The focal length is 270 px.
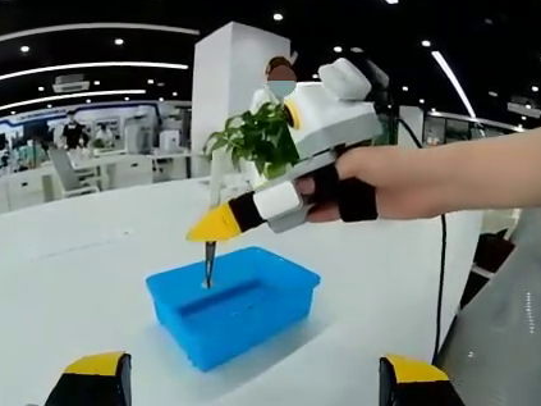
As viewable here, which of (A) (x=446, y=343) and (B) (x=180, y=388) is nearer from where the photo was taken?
(B) (x=180, y=388)

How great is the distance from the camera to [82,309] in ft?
0.89

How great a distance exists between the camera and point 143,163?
2514 millimetres

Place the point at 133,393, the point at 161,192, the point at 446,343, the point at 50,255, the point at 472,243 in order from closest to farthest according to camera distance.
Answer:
the point at 133,393 < the point at 446,343 < the point at 50,255 < the point at 472,243 < the point at 161,192

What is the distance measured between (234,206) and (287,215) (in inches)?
1.62

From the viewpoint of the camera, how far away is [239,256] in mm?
357

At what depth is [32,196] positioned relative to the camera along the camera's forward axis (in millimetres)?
1724

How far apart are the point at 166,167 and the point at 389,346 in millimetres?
3733

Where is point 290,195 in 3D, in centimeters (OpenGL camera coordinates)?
(1.5, 0.6, -19.5)

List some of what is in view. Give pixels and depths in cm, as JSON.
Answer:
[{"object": "container", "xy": [233, 301], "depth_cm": 32.7}]

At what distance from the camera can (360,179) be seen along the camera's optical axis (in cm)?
21.3

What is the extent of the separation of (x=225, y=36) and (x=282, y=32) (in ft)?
2.97

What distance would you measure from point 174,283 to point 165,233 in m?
0.29

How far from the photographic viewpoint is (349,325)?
0.956 ft

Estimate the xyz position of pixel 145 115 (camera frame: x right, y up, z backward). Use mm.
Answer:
(-2366, 1716, -4593)

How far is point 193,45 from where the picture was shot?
3.76 m

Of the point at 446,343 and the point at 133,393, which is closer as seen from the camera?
the point at 133,393

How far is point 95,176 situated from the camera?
2.22 metres
